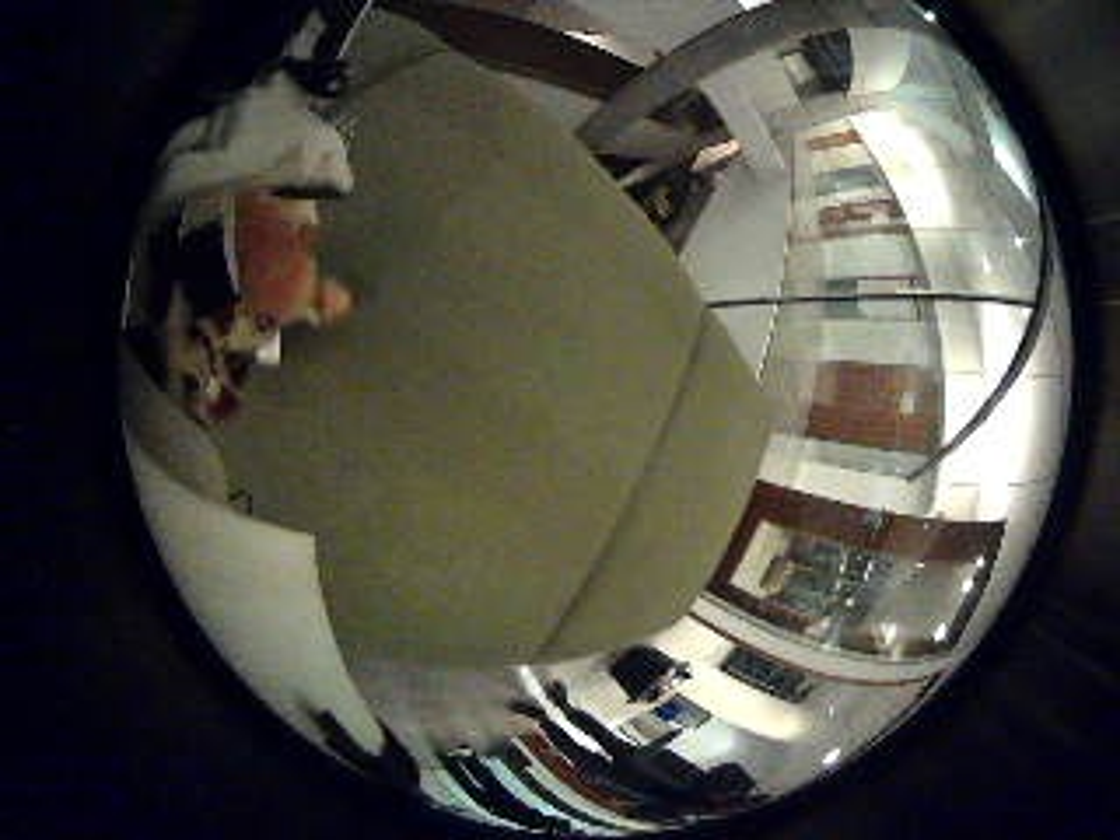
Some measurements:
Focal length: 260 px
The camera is 9.6 inches above the table.
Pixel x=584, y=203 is 0.0 inches above the table.
